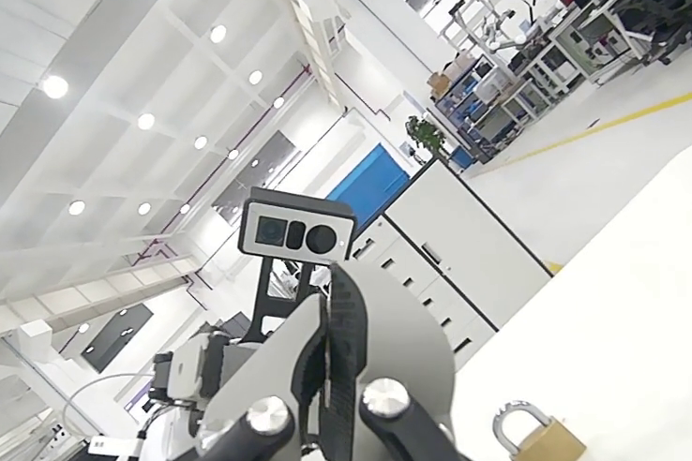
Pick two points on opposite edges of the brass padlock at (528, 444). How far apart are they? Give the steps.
Actual size ≈ 4.1 cm
Edge pixels: (512, 460), (554, 419)
Size in the image = √((554 − 512)² + (460 − 419)²) = 59 px
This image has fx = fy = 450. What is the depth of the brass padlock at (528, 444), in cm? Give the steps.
Depth = focal length × actual size ÷ size in the image = 450 × 4.1 ÷ 59 = 31.3 cm
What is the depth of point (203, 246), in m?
6.003
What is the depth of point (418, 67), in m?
4.616
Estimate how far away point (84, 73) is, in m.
3.587
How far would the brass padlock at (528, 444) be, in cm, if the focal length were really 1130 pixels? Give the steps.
Depth = focal length × actual size ÷ size in the image = 1130 × 4.1 ÷ 59 = 78.5 cm
